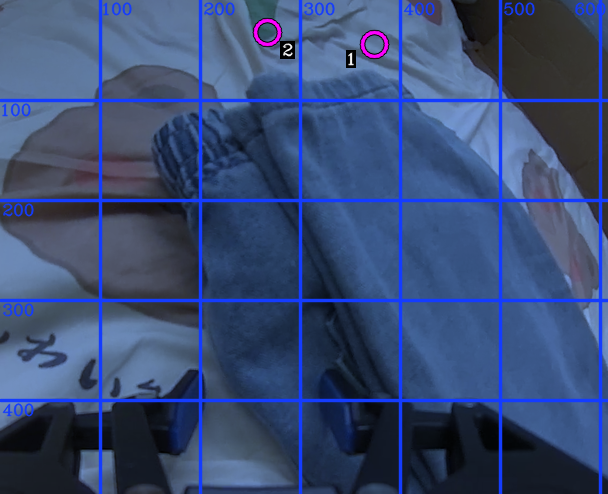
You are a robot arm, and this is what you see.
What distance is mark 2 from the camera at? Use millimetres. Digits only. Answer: 294
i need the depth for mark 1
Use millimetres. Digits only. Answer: 384
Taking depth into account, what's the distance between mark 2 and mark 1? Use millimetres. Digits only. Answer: 143
